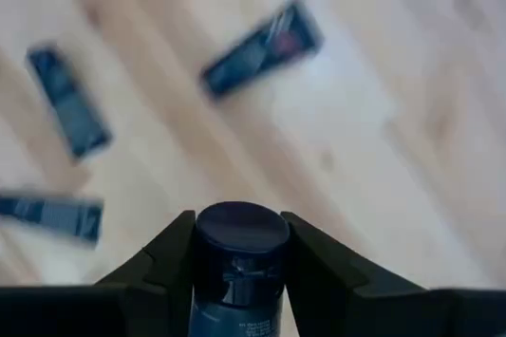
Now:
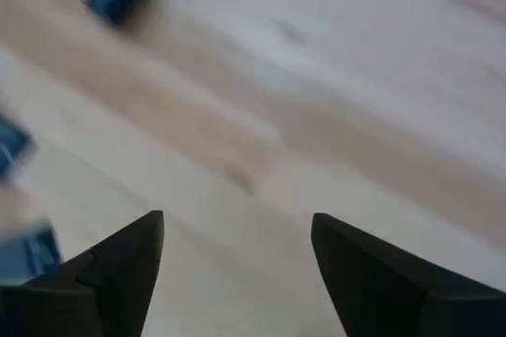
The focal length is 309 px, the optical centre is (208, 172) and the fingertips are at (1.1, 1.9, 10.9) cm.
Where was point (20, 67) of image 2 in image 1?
[124, 83]
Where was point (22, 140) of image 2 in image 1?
[104, 138]
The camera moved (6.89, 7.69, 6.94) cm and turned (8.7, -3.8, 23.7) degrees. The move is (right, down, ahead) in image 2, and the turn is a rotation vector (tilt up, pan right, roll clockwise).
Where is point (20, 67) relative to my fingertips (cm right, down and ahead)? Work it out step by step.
In image 1: (124, 83)
Lens distortion: small
Without the rotation = (124, 83) rotated by (-8.7, 3.8, -23.7) degrees = (129, 167)
Shift in x = 129 − 20 = 109 px
Pixels from centre = 129 − 208 = -79 px
Depth = (focal length × move right − pixels from centre × move ahead) / shift = (309 × 6.89 − (-79) × 6.94) / 109 = (2129.01 − (-548.26)) / 109 = 2677.27 / 109 = 24.6 cm
Right of the camera ≈ -15.2 cm
Down from the camera ≈ -8.4 cm
Offset = (right, down, depth) − fingertips = (-15.2, -8.4, 24.6) − (1.1, 1.9, 10.9) = (-16.3, -10.3, 13.7) cm
Is that point where the fingertips would close? no
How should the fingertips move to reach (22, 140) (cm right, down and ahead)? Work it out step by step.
In image 1: (104, 138)
Lens distortion: small
Without the rotation = (104, 138) rotated by (-8.7, 3.8, -23.7) degrees = (130, 224)
Shift in x = 130 − 22 = 108 px
Pixels from centre = 130 − 208 = -78 px
Depth = (focal length × move right − pixels from centre × move ahead) / shift = (309 × 6.89 − (-78) × 6.94) / 108 = (2129.01 − (-541.32)) / 108 = 2670.33 / 108 = 24.7 cm
Right of the camera ≈ -15.1 cm
Down from the camera ≈ -2.5 cm
Offset = (right, down, depth) − fingertips = (-15.1, -2.5, 24.7) − (1.1, 1.9, 10.9) = (-16.2, -4.4, 13.8) cm
Is that point where the fingertips would close? no
